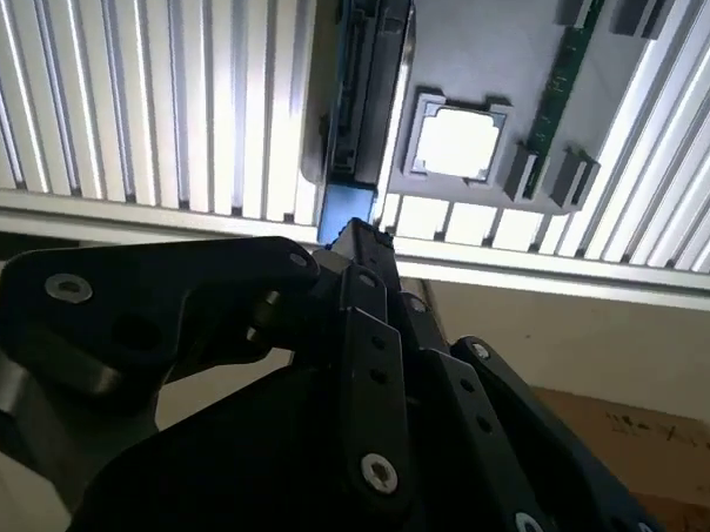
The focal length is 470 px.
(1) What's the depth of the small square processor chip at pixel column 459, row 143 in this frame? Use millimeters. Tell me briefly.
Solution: Roughly 306 mm.
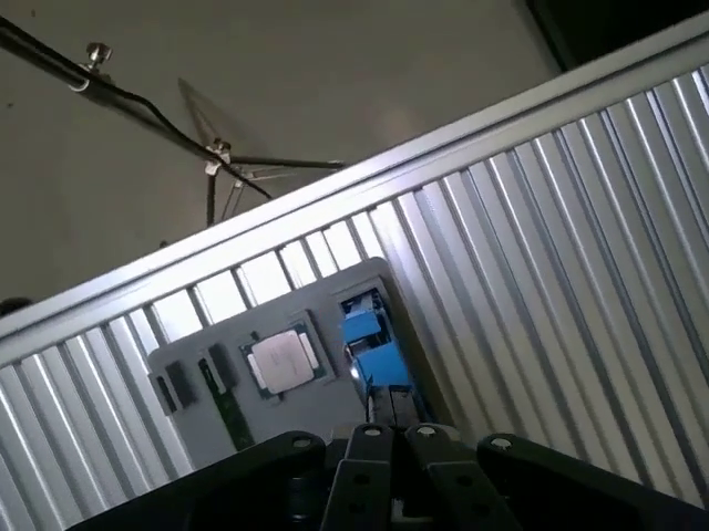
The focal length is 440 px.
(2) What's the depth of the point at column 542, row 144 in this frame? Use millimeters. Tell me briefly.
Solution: Roughly 348 mm.
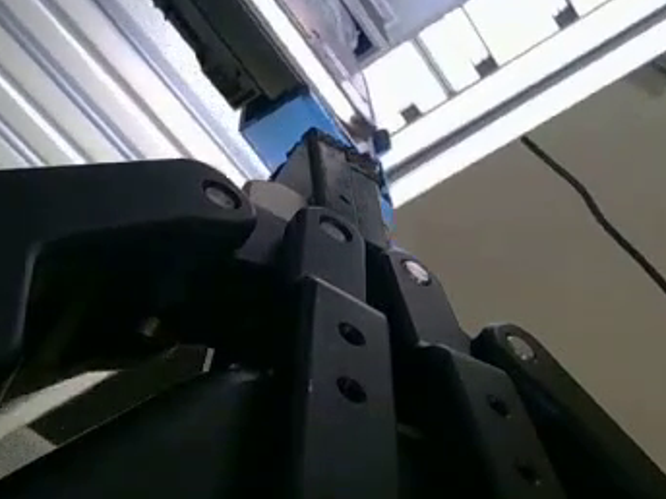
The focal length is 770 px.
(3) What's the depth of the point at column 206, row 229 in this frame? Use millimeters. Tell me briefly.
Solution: Roughly 105 mm.
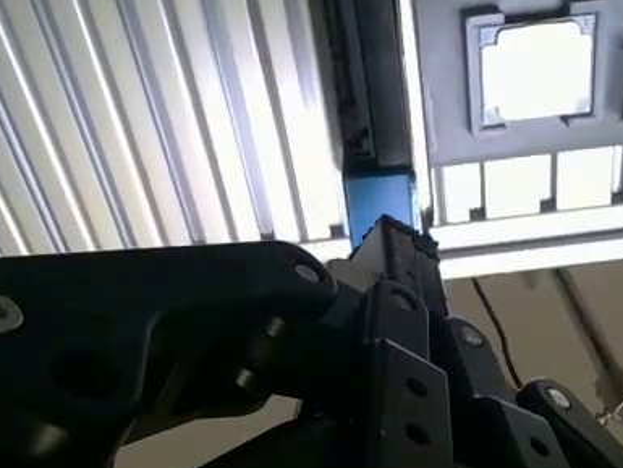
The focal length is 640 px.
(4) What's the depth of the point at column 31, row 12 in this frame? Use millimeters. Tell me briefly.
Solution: Roughly 323 mm.
